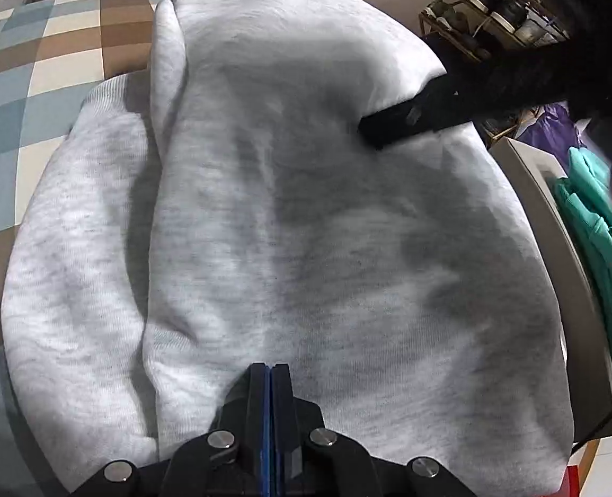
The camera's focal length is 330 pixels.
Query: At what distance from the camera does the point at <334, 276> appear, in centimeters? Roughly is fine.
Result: Estimated at 12 centimeters.
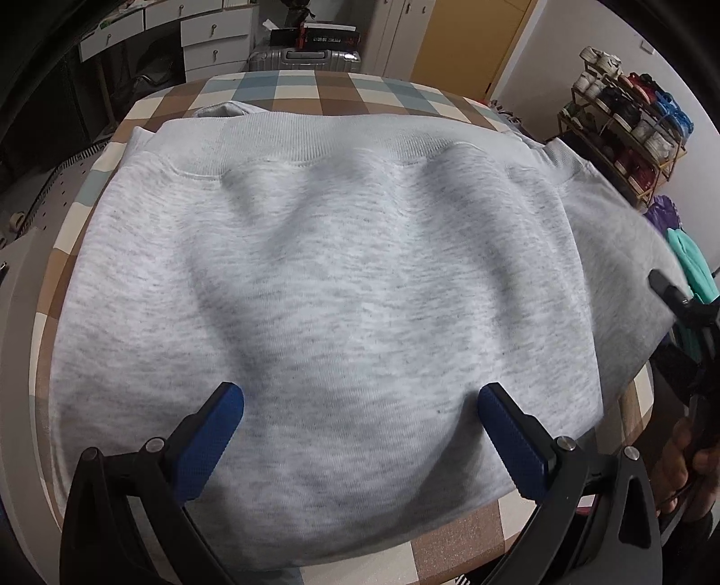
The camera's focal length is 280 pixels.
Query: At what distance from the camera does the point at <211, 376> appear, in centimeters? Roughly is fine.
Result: Estimated at 10 centimeters.
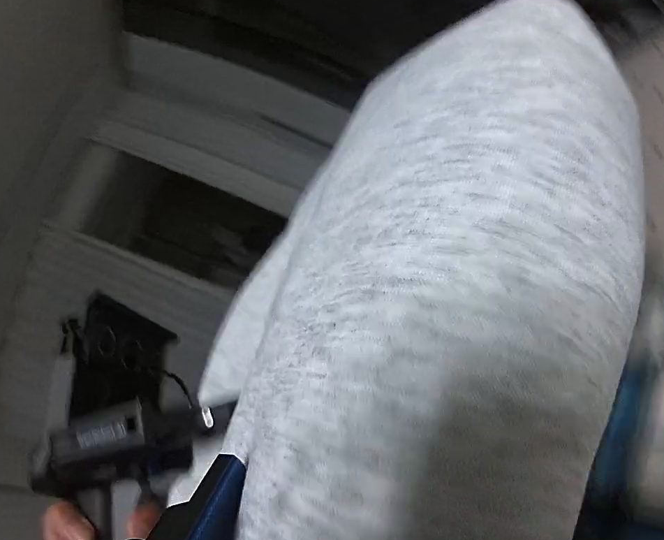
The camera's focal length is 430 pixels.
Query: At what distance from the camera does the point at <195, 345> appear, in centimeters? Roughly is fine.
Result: Estimated at 277 centimeters.
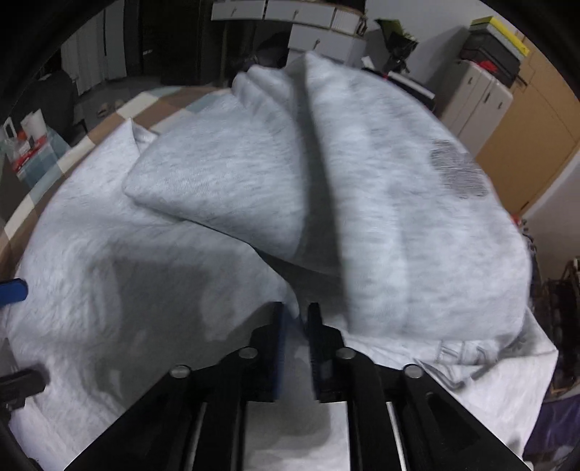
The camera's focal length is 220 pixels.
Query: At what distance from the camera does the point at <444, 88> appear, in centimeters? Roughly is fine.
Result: Estimated at 74 centimeters.
